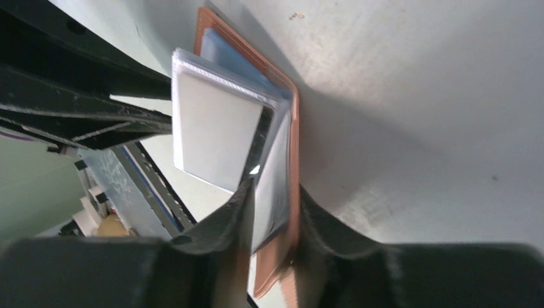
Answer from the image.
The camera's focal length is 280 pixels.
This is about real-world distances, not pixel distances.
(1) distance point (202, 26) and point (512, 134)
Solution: 16.5 cm
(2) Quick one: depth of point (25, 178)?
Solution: 142.1 cm
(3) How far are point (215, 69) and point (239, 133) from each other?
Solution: 3.8 cm
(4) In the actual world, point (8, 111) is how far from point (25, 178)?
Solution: 171.5 cm
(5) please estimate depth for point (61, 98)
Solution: 15.3 cm
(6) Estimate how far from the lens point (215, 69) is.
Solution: 13.8 cm
